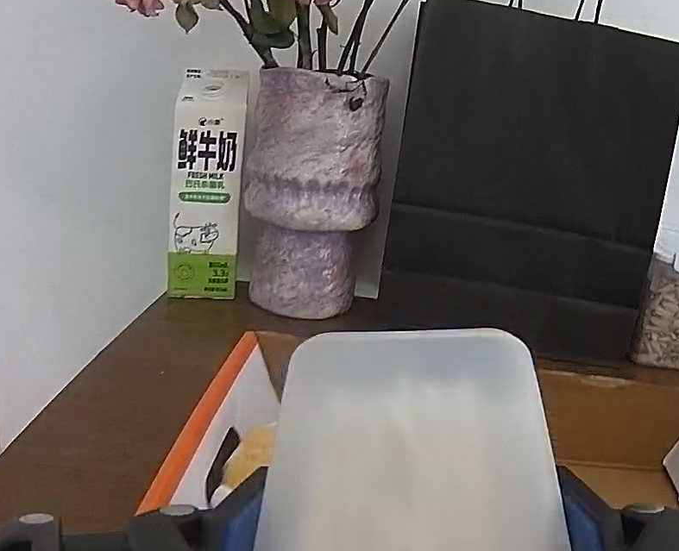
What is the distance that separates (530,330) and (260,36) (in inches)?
14.99

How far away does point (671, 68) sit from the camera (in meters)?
0.51

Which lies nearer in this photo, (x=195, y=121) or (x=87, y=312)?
(x=195, y=121)

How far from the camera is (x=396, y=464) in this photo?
0.410ft

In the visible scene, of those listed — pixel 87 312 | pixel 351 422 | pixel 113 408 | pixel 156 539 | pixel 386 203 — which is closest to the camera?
pixel 156 539

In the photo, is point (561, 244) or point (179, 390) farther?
point (561, 244)

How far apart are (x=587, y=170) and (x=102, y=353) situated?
1.528 ft

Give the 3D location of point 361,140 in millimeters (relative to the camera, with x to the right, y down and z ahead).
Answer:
(19, -126, 593)

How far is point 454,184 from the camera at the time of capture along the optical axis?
588 mm

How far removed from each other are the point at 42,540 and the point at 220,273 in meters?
0.59

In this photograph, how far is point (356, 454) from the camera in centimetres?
12.8

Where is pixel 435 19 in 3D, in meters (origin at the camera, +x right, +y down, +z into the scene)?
(0.083, -0.237, 0.556)

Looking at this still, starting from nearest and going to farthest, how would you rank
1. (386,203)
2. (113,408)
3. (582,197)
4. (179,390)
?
(113,408)
(179,390)
(582,197)
(386,203)

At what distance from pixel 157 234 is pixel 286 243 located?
0.712 feet

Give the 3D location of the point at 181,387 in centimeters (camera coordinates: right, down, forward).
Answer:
(-12.7, 8.7, 49.8)

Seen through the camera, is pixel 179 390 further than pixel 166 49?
No

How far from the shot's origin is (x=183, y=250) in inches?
25.77

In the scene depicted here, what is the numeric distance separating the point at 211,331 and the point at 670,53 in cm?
50.2

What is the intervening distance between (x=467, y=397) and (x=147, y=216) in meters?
0.68

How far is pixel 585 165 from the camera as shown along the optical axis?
560 millimetres

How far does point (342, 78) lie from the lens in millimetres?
561

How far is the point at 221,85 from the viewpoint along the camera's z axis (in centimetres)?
62.2

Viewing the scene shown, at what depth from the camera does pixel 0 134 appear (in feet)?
2.48
